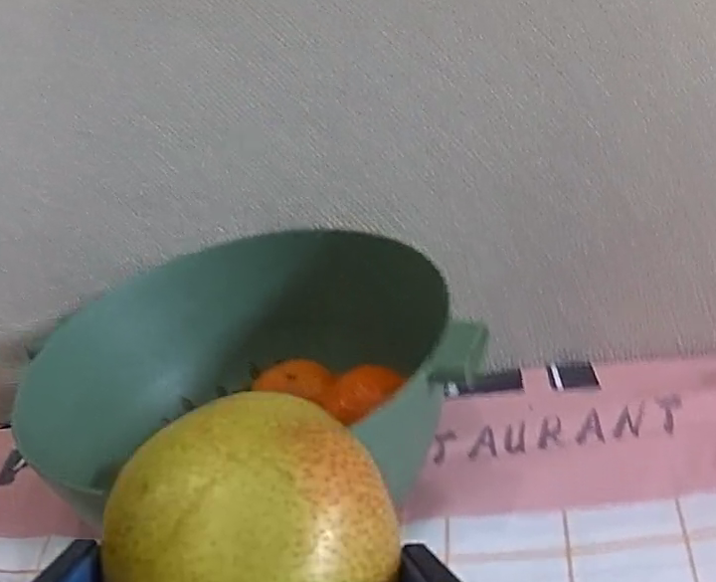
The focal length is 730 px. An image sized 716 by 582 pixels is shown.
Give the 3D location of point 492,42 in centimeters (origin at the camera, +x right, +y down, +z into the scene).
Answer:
(6.9, -12.4, 35.3)

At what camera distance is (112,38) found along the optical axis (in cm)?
38.6

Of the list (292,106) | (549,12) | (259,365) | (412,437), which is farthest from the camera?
(259,365)

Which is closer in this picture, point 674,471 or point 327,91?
point 674,471

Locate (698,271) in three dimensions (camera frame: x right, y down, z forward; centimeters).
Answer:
(18.0, -1.4, 36.4)

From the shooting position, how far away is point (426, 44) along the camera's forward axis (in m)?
0.359

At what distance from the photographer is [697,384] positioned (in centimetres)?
33.2

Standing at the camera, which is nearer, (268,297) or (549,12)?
(549,12)

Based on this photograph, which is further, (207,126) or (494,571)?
(207,126)

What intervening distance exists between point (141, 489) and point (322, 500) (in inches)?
1.17

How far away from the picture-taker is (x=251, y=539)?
0.107 metres

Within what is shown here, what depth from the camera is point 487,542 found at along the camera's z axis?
0.282 meters

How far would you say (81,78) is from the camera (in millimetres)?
392

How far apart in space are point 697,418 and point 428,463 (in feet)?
0.416

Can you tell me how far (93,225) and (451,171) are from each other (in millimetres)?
200

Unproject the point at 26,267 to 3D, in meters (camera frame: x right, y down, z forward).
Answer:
(-0.198, -0.018, 0.419)

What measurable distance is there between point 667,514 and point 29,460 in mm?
252

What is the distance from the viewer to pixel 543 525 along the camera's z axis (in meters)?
0.283

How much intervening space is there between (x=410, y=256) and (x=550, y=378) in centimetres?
10.0

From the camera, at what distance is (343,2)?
362 mm

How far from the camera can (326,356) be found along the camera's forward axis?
1.295ft

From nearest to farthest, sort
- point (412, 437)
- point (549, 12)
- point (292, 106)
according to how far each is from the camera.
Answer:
point (412, 437) < point (549, 12) < point (292, 106)

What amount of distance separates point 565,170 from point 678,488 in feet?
0.534
